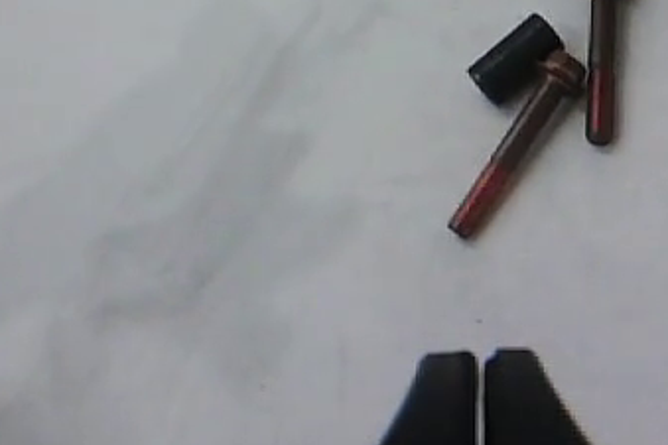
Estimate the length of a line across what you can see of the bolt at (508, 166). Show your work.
Physical span ≈ 7.2 cm
Edge pixels: (468, 237), (572, 58)
Apparent span = √((572 − 468)² + (237 − 58)²) = 207 px
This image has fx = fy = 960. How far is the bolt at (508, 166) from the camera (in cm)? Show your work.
Distance = focal length × physical span / apparent span = 960 × 7.2 / 207 = 33.4 cm
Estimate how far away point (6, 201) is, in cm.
43.0
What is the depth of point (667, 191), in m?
0.314
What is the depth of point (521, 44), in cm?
34.7
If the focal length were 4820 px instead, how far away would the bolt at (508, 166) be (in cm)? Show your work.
Distance = focal length × physical span / apparent span = 4820 × 7.2 / 207 = 167.7 cm
